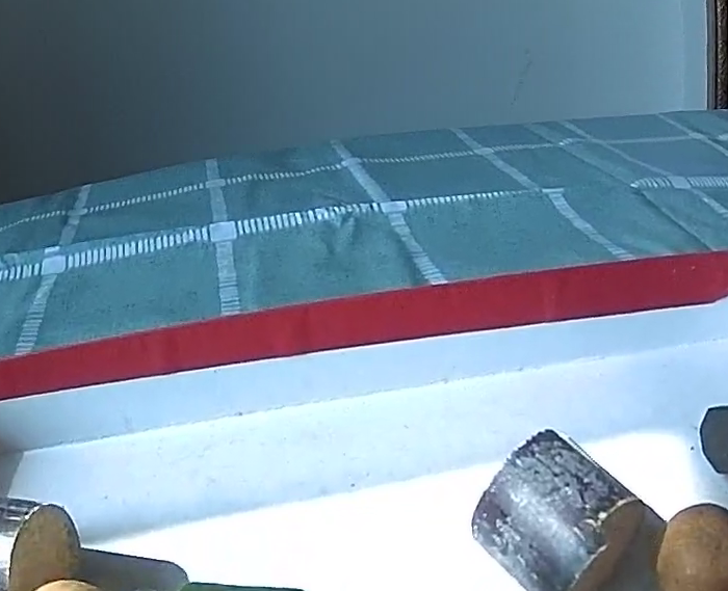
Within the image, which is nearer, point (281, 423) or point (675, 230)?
point (281, 423)

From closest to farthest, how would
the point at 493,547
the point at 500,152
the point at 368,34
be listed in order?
1. the point at 493,547
2. the point at 500,152
3. the point at 368,34

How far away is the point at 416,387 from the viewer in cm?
25.7

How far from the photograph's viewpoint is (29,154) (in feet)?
3.612

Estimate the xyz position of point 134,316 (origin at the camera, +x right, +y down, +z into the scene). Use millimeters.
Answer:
(-100, 8, 331)

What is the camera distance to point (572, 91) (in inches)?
40.43

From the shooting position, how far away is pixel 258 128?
3.548 feet

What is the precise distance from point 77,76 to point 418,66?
0.482 m

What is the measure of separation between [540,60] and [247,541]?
945mm

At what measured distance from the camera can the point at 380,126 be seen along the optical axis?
3.516ft

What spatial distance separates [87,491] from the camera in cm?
22.0

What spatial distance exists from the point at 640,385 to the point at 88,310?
237 mm

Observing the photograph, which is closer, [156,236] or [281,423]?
[281,423]

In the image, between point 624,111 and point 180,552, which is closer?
point 180,552

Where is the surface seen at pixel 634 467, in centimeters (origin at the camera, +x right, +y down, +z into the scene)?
(8.2, 4.8, 21.9)

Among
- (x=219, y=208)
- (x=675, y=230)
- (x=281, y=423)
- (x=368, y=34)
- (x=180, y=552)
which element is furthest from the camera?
(x=368, y=34)

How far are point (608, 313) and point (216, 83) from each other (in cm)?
89.0

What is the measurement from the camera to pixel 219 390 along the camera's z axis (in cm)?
24.7

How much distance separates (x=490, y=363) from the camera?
261 millimetres

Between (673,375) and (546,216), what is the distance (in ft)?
0.516

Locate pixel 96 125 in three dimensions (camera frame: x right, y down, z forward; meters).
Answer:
(-0.384, -0.261, 1.081)

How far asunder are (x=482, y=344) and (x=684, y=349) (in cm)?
8.1

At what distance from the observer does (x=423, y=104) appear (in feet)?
3.460
